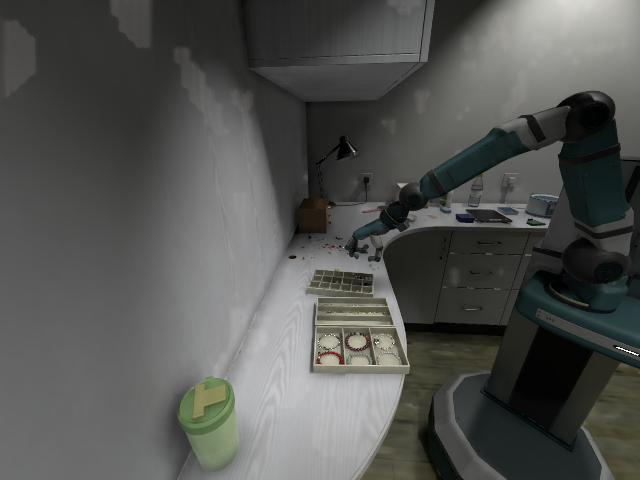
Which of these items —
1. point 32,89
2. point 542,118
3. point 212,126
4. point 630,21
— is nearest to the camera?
point 32,89

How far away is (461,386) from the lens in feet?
3.598

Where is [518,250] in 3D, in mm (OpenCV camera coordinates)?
(1100, 58, 1452)

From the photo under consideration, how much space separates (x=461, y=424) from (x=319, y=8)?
1.364m

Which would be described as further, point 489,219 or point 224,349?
point 489,219

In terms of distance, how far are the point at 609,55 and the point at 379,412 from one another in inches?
85.67

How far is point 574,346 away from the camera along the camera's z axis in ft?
2.615

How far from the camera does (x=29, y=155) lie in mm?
207

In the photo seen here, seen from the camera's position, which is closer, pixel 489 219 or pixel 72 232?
pixel 72 232

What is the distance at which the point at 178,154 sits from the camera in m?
0.394

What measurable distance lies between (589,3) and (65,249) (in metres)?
2.307

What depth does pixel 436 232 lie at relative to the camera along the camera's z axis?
4.760 ft

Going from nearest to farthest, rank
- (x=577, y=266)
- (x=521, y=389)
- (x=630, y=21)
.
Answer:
(x=577, y=266), (x=521, y=389), (x=630, y=21)

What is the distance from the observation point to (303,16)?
61.4 centimetres

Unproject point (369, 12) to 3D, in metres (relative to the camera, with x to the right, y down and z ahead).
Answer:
(0.114, -0.522, 0.601)

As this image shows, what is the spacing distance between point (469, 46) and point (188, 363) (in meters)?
1.946

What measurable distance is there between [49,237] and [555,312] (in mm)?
935

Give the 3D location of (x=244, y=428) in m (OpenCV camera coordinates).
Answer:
(-0.138, 0.344, 0.477)

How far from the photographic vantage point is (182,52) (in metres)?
0.398

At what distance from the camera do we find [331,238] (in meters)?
1.272

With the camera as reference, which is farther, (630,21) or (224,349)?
(630,21)

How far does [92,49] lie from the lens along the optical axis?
10.11 inches

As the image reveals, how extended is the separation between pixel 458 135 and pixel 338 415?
1.723 metres
